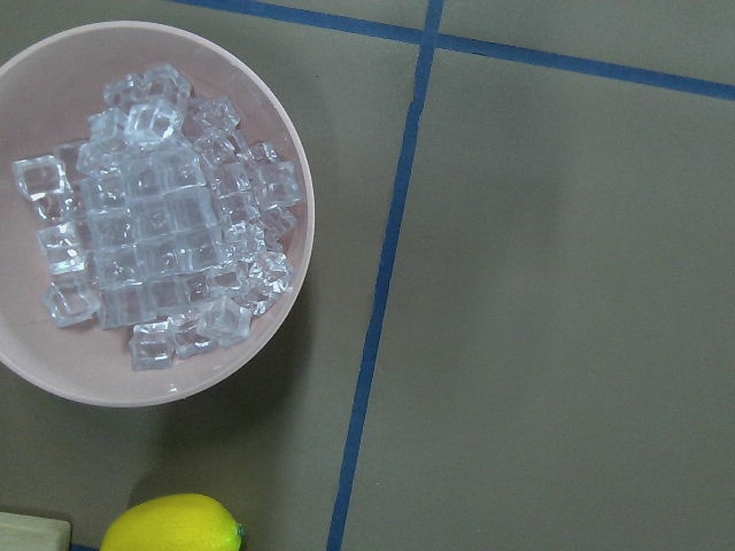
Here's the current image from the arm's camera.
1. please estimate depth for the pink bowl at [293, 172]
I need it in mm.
It's roughly 306 millimeters from the lens.
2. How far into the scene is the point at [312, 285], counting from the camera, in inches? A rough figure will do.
Looks like 15 inches.
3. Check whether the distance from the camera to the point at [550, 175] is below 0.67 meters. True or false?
true
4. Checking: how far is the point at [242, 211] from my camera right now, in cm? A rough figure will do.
Estimated at 32 centimeters.
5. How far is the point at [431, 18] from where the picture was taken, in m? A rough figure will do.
Around 0.37 meters.
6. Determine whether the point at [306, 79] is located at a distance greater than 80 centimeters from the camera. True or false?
false
